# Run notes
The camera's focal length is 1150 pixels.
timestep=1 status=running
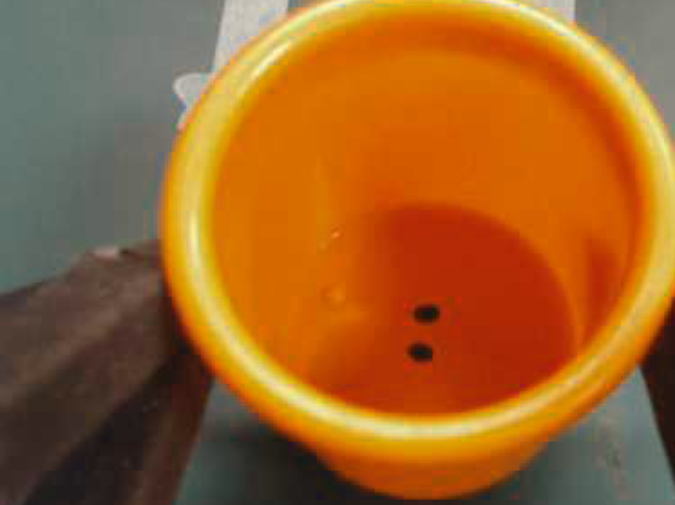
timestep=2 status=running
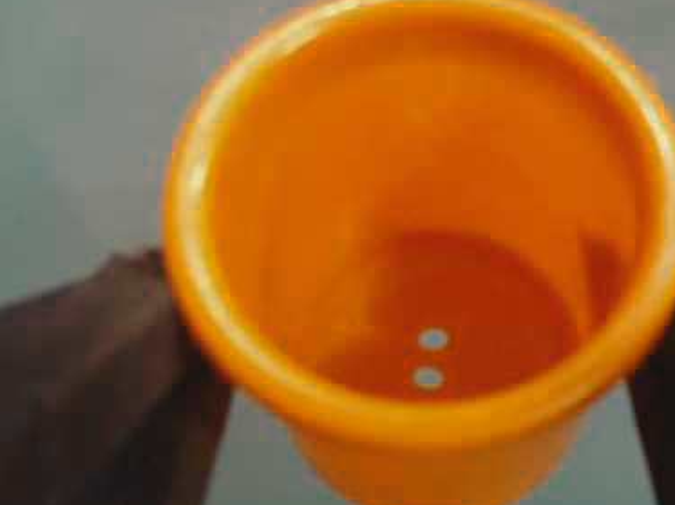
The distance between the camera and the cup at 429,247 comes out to 6.3 inches.
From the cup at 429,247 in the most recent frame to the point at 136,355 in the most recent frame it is 2.5 inches.
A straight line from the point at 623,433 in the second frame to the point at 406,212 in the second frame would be 3.3 inches long.
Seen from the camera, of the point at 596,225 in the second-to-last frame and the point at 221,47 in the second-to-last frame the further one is the point at 221,47 in the second-to-last frame.
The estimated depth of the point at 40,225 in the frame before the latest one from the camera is 7.6 inches.
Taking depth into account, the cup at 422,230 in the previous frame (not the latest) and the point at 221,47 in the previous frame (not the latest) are 2.6 inches apart.
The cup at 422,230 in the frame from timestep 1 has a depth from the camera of 6.2 inches.
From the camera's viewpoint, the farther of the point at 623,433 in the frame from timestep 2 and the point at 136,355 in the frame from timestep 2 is the point at 623,433 in the frame from timestep 2.
